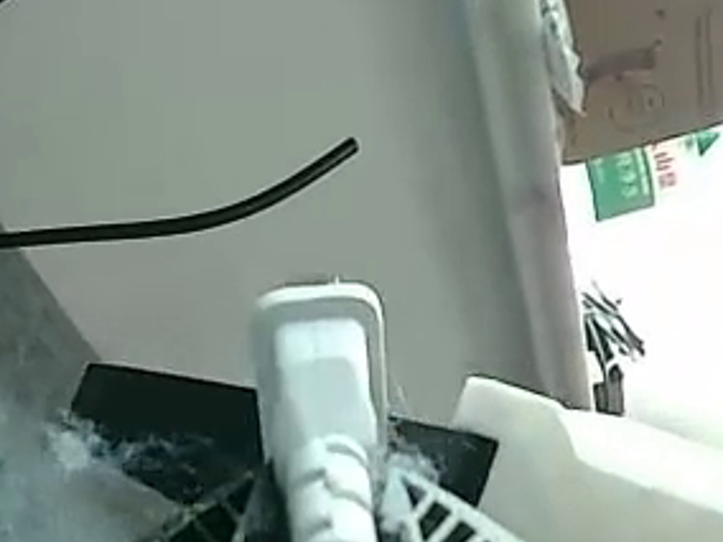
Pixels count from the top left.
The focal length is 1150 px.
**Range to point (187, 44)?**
~515 mm

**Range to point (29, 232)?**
~445 mm

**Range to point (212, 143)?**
~560 mm

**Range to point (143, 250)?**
~599 mm

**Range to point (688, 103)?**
~609 mm

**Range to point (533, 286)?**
~645 mm

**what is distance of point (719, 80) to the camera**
~602 mm

